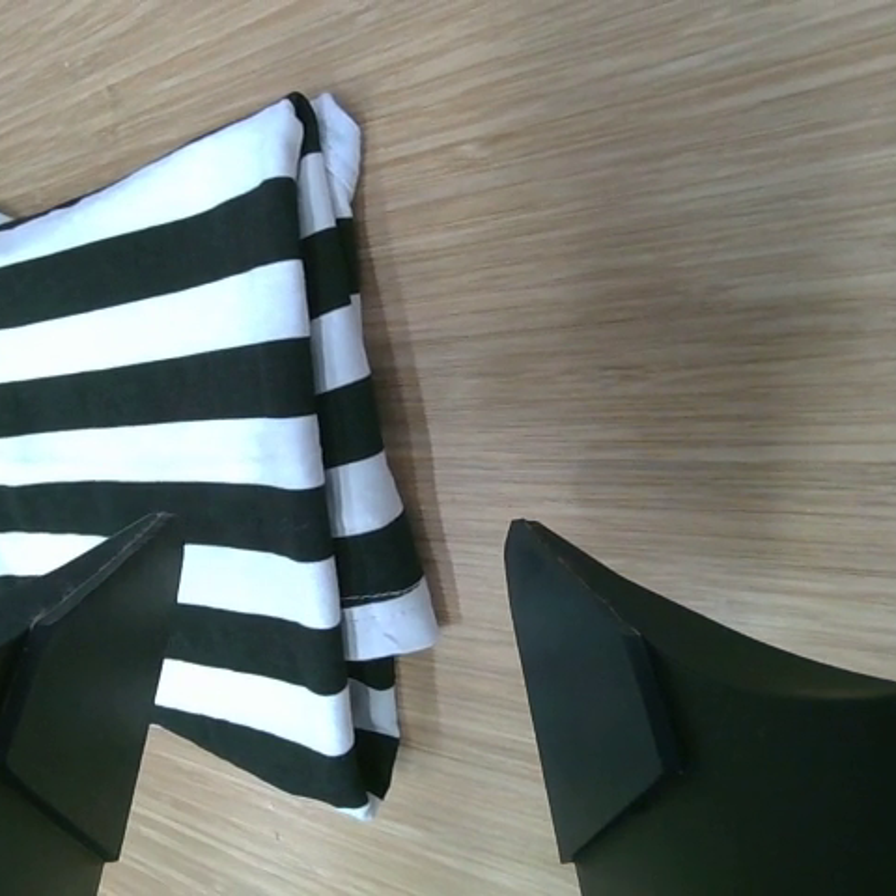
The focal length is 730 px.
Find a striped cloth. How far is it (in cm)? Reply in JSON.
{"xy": [144, 346], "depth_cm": 22.1}
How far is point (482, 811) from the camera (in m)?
0.213
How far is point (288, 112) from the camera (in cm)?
17.6
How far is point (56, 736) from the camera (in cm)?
8.9
